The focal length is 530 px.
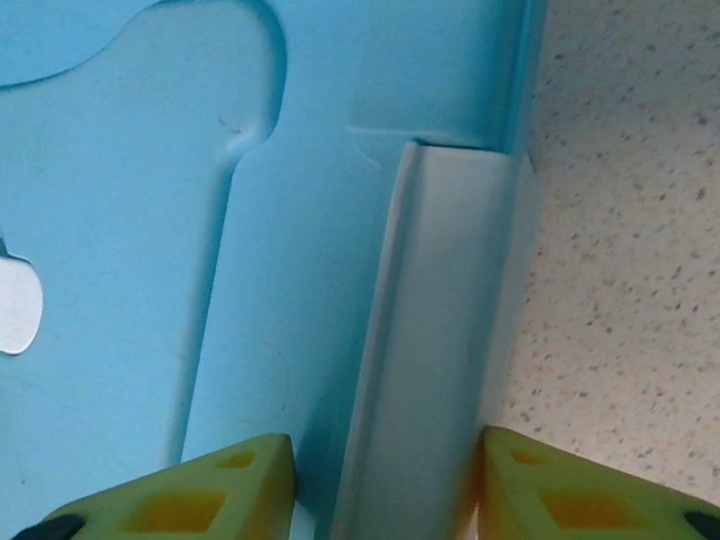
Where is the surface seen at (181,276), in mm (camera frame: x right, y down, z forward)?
(-41, 2, 122)

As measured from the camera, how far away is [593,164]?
0.236 m

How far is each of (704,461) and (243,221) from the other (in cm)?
20.9

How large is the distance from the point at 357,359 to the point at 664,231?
184 mm

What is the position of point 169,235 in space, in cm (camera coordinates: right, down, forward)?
(-4.5, -0.8, 12.4)

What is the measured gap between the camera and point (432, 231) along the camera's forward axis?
86 mm

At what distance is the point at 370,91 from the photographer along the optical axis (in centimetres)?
9.8

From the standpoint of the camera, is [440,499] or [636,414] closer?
[440,499]

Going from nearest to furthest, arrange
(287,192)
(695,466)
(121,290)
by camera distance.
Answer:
(287,192) < (121,290) < (695,466)

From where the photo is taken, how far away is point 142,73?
0.132m

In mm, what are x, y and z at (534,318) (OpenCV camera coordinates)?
(81, 22, 242)

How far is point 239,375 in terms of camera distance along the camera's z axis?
4.34 inches

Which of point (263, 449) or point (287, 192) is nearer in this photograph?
point (263, 449)

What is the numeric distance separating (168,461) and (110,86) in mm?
96

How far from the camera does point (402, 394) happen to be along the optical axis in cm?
8.6

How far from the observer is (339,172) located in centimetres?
10.1

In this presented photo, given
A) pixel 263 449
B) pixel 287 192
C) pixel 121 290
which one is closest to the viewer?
pixel 263 449

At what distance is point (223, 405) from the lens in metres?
0.112

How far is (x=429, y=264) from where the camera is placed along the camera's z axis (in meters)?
0.086

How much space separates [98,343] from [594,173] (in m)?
0.210

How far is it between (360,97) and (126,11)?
8.0cm

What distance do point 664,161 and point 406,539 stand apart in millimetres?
206
